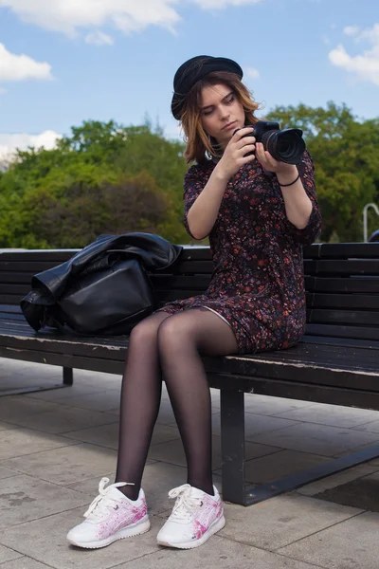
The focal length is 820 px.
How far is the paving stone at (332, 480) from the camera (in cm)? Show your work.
Opposite edges: (297, 493), (378, 464)
Physical size: about 38.6 cm
Size in the image = sqrt((378 - 297)^2 + (493 - 464)^2) = 86 px
Depth = focal length * physical size / size in the image = 820 * 38.6 / 86 = 368.0 cm
